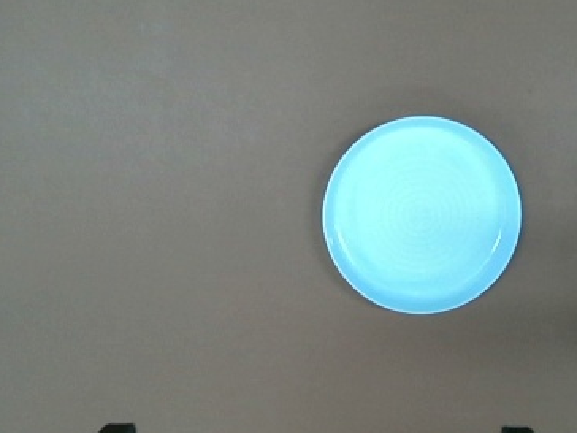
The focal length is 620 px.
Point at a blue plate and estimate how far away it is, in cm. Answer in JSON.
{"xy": [424, 197], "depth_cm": 58.9}
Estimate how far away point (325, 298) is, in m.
0.604
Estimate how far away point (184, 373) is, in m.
0.610
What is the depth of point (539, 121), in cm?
58.8
